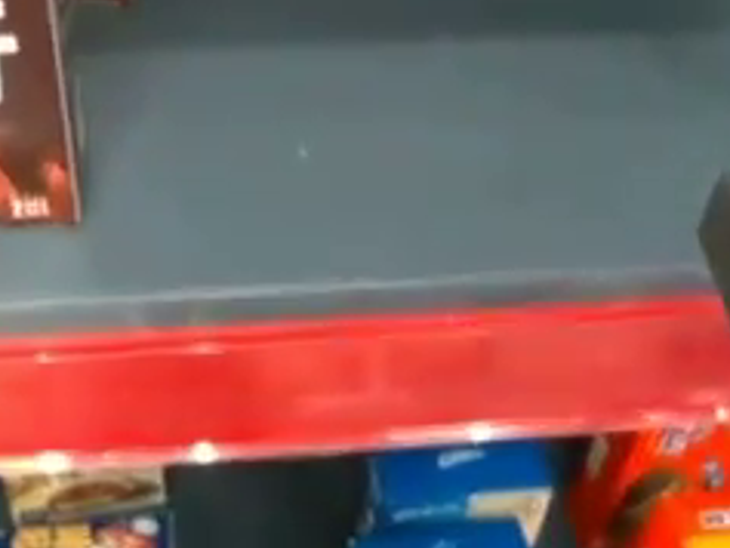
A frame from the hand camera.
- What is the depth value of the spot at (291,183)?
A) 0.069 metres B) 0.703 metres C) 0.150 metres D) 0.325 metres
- D)
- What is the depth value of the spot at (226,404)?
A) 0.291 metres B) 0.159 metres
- A)
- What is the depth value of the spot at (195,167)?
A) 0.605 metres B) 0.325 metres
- B)
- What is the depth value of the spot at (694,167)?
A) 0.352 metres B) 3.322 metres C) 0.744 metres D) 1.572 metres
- A)
